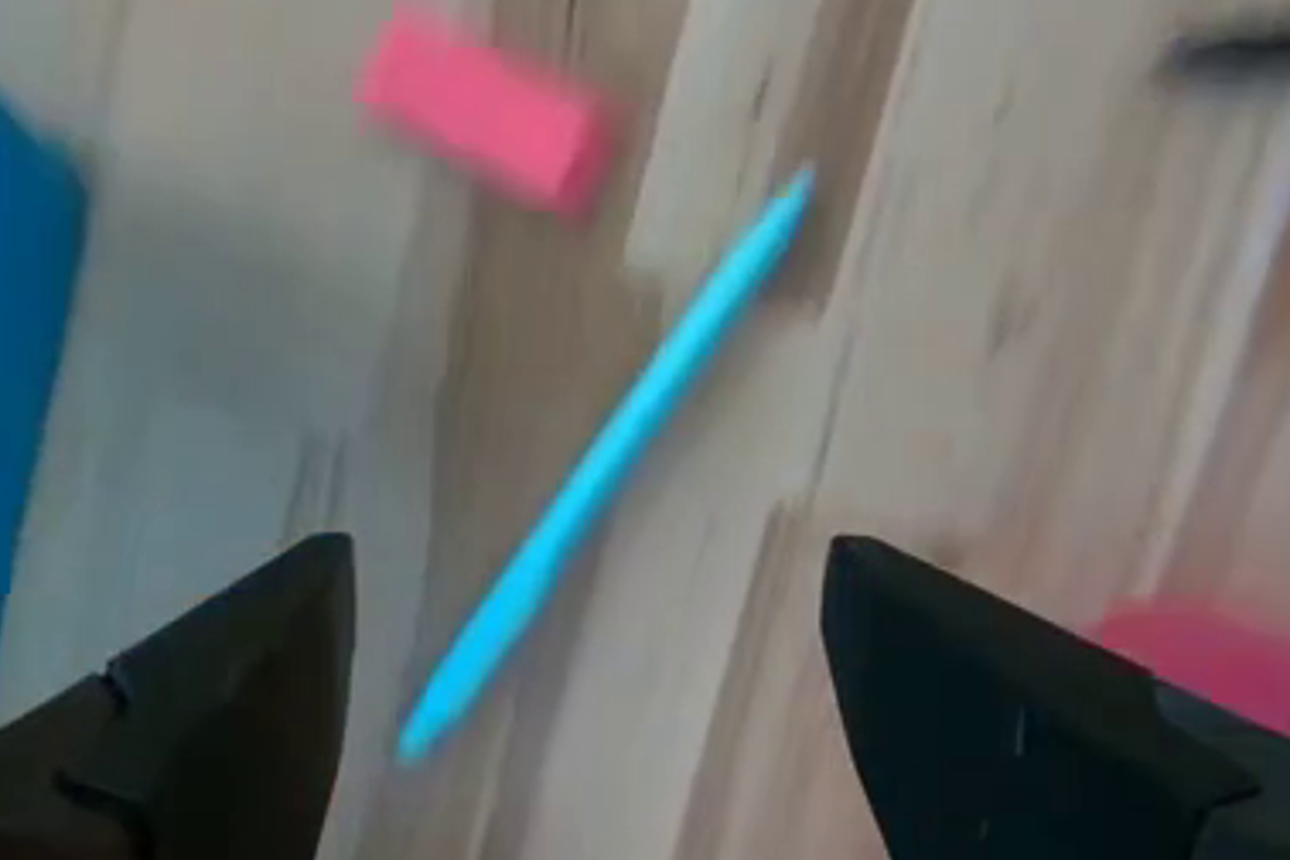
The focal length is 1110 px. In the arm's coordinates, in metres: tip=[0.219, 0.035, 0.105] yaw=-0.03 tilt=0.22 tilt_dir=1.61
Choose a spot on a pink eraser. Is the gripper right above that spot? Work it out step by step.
Pink eraser: at (486, 107)
Where the gripper would land: (569, 411)
Offset right in the picture ~ -0.017 m
Offset up in the picture ~ 0.063 m
Picture right, in the arm's axes = (cos(yaw), sin(yaw)) = (cos(-0.03), sin(-0.03)) = (1.000, -0.030)
Picture up, in the arm's axes = (-sin(yaw), cos(yaw)) = (0.030, 1.000)
Move = offset right * picture right + offset up * picture up = -0.017 * (1.000, -0.030) + 0.063 * (0.030, 1.000) = (-0.015, 0.064) m
Target = tip + move = (0.219, 0.035) + (-0.015, 0.064) = (0.204, 0.099) m
Length of the move = sqrt((-0.015)**2 + 0.064**2) = 0.066 m
Lined up (within 0.02 m)? 0.066 >= 0.02, so no
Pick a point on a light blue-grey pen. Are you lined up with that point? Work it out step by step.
Light blue-grey pen: at (602, 459)
Where the gripper would land: (569, 411)
Offset right in the picture ~ 0.006 m
Offset up in the picture ~ -0.010 m
Picture right, in the arm's axes = (cos(yaw), sin(yaw)) = (cos(-0.03), sin(-0.03)) = (1.000, -0.030)
Picture up, in the arm's axes = (-sin(yaw), cos(yaw)) = (0.030, 1.000)
Move = offset right * picture right + offset up * picture up = 0.006 * (1.000, -0.030) + (-0.010) * (0.030, 1.000) = (0.006, -0.010) m
Target = tip + move = (0.219, 0.035) + (0.006, -0.010) = (0.225, 0.025) m
Length of the move = sqrt(0.006**2 + (-0.010)**2) = 0.012 m
Lined up (within 0.02 m)? 0.012 < 0.02, so yes
